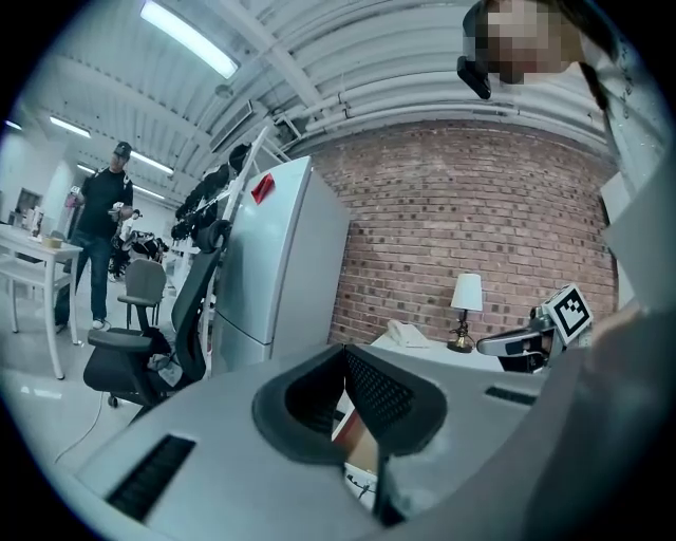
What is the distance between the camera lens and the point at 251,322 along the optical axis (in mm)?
597

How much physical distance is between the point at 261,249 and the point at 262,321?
0.301 m

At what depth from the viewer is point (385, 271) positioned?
0.997m

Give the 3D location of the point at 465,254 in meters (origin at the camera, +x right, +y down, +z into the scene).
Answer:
(0.731, -0.079, 0.790)

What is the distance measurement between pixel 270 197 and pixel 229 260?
0.412m

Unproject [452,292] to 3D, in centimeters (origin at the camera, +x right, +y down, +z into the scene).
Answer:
(63.9, 13.9, 79.1)

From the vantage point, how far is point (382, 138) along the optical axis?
1.197m

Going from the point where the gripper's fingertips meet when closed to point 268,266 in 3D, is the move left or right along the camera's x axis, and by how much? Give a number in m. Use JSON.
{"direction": "left", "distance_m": 0.292}

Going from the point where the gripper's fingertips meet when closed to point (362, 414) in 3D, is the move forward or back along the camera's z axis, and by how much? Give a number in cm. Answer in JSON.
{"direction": "back", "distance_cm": 3.2}

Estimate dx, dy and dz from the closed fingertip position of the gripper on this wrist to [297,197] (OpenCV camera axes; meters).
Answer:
(-0.186, -0.350, 0.516)

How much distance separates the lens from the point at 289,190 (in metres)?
0.642

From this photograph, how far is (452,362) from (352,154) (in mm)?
1683

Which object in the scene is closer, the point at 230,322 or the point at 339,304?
the point at 230,322

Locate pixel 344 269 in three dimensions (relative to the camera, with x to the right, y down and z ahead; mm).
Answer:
(35, 16, 1126)

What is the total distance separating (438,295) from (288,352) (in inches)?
33.66

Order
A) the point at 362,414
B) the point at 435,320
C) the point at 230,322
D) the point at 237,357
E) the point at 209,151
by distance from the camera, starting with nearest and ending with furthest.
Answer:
the point at 362,414
the point at 237,357
the point at 230,322
the point at 435,320
the point at 209,151

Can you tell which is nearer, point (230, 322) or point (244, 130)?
point (230, 322)

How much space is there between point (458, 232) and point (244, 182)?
1410 millimetres

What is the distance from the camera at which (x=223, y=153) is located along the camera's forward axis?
71.91 inches

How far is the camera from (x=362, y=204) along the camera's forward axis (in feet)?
3.806

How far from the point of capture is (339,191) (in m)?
1.287

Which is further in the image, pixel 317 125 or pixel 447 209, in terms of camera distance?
pixel 317 125

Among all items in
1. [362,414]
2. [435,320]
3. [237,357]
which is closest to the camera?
[362,414]

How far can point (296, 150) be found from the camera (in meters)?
1.757

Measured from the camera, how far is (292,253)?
64.9cm

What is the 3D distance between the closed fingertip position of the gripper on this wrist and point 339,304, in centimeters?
100.6

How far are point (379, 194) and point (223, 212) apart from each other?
121.2cm
